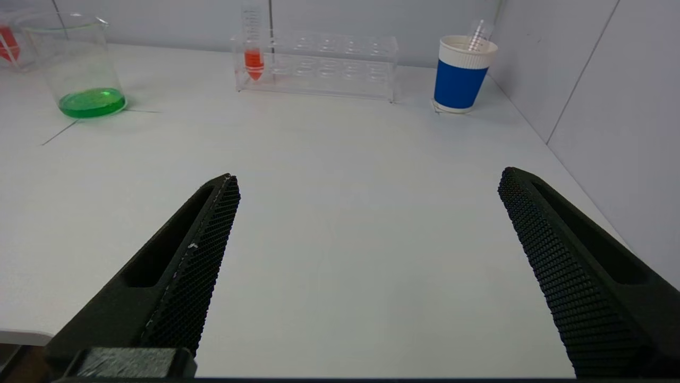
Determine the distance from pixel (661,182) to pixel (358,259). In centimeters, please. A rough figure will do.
roughly 26 cm
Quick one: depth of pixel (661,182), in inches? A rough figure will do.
11 in, roughly.
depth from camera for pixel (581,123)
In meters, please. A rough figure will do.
Somewhere near 0.39 m.
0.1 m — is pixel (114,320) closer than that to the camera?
yes
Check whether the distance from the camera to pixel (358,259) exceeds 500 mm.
no
